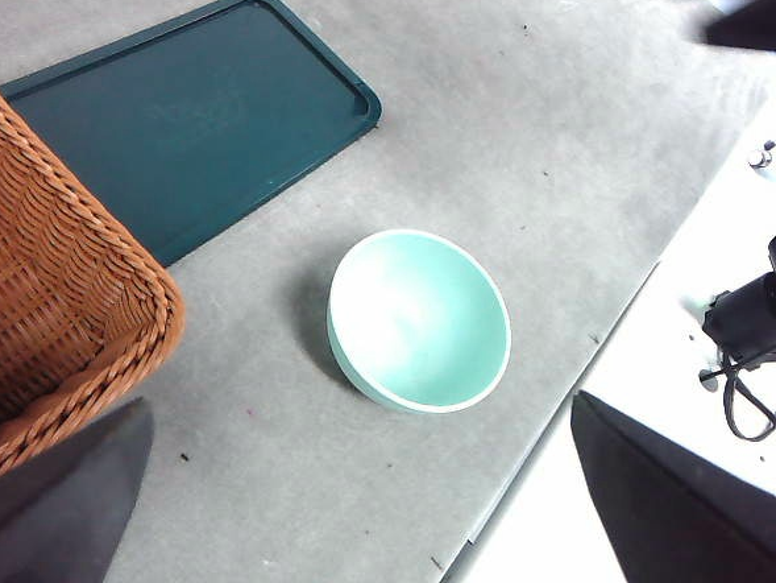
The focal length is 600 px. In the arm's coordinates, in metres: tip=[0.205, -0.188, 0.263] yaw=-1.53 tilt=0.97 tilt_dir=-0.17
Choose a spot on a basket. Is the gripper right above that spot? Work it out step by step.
Basket: at (81, 311)
Where the gripper would land: (238, 565)
Gap right in the image ≈ -0.103 m
Gap up in the image ≈ 0.122 m
Image right, in the arm's axes = (cos(yaw), sin(yaw)) = (cos(-1.53), sin(-1.53)) = (0.041, -0.999)
Image up, in the arm's axes = (-sin(yaw), cos(yaw)) = (0.999, 0.041)
Move = gap right · image right + gap up · image up = -0.103 · (0.041, -0.999) + 0.122 · (0.999, 0.041) = (0.118, 0.108) m
Target = tip + move = (0.205, -0.188) + (0.118, 0.108) = (0.323, -0.080) m
Distance to move = √(0.118² + 0.108²) = 0.160 m
Lined up (within 0.02 m)? 0.160 ≥ 0.02, so no
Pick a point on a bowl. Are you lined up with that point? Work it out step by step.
Bowl: at (416, 311)
Where the gripper would land: (238, 565)
Gap right in the image ≈ 0.109 m
Gap up in the image ≈ 0.167 m
Image right, in the arm's axes = (cos(yaw), sin(yaw)) = (cos(-1.53), sin(-1.53)) = (0.041, -0.999)
Image up, in the arm's axes = (-sin(yaw), cos(yaw)) = (0.999, 0.041)
Move = gap right · image right + gap up · image up = 0.109 · (0.041, -0.999) + 0.167 · (0.999, 0.041) = (0.171, -0.102) m
Target = tip + move = (0.205, -0.188) + (0.171, -0.102) = (0.376, -0.290) m
Distance to move = √(0.171² + (-0.102)²) = 0.199 m
Lined up (within 0.02 m)? 0.199 ≥ 0.02, so no
